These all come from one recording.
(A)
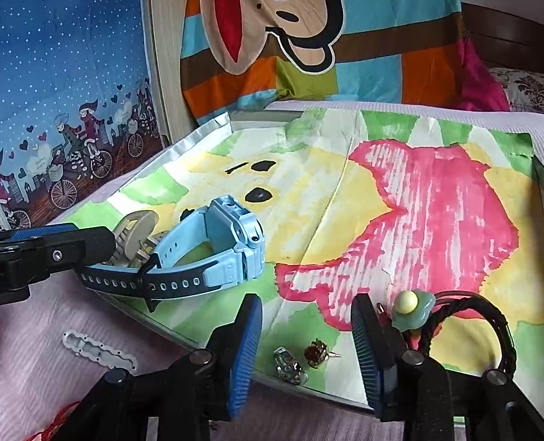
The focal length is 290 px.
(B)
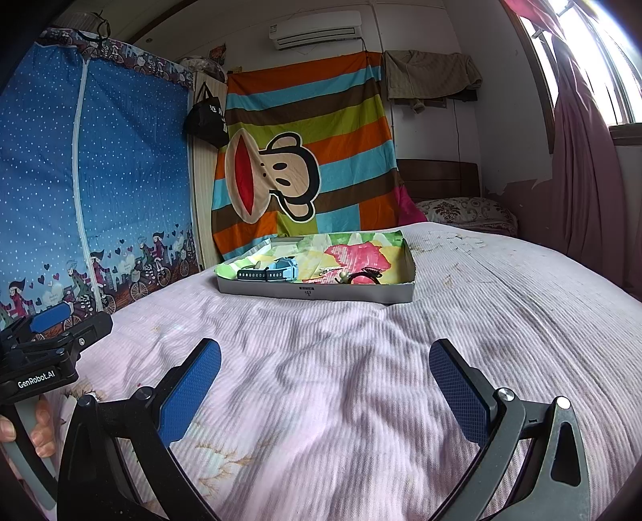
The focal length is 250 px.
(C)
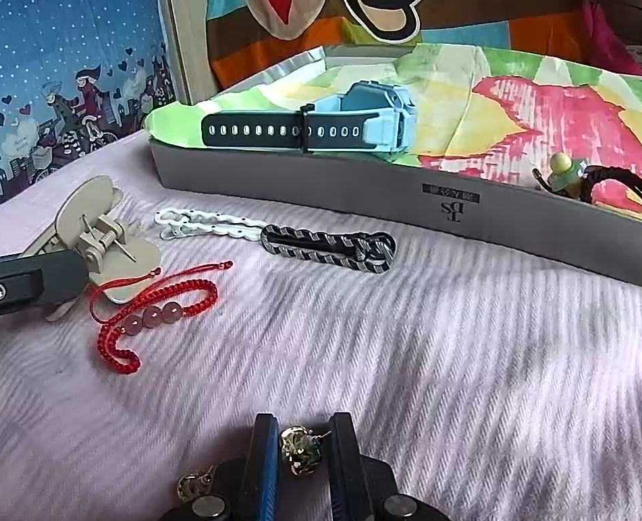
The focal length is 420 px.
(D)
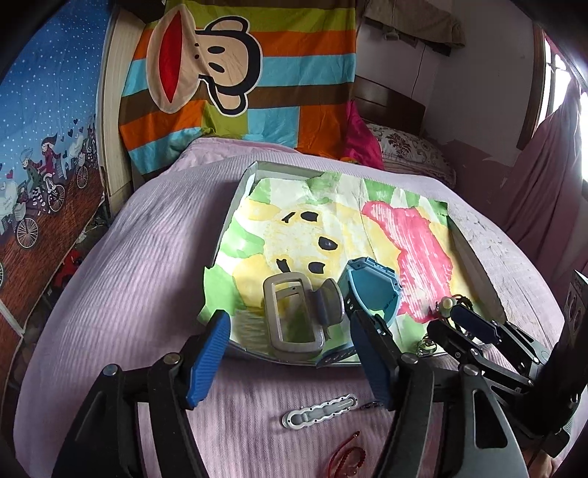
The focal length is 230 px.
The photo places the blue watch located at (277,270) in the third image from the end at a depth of 40.7 centimetres.
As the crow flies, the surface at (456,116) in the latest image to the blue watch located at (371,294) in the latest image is 162.5 centimetres.
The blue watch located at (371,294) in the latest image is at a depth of 18.0 centimetres.
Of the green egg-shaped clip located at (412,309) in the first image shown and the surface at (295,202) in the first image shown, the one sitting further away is the surface at (295,202) in the first image shown.
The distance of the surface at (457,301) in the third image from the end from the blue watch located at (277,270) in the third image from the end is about 28.4 centimetres.
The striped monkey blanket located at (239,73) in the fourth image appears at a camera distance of 91.0 centimetres.
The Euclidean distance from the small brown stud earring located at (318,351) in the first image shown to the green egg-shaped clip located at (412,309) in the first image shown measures 4.8 centimetres.
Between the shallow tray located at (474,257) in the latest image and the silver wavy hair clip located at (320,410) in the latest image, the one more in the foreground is the silver wavy hair clip.
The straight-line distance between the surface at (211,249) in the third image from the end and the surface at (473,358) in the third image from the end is 160.7 centimetres.
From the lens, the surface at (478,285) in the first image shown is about 13.9 centimetres away.
